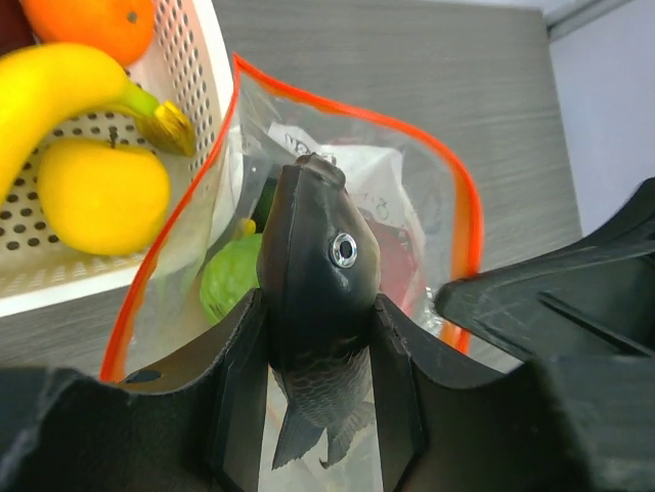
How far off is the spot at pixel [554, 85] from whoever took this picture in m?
I'd estimate 0.564 m.
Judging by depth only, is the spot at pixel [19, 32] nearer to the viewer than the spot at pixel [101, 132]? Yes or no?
yes
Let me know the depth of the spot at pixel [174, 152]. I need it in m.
Maybe 0.297 m.
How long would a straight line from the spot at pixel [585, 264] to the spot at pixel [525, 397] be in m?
About 0.128 m, straight-line.
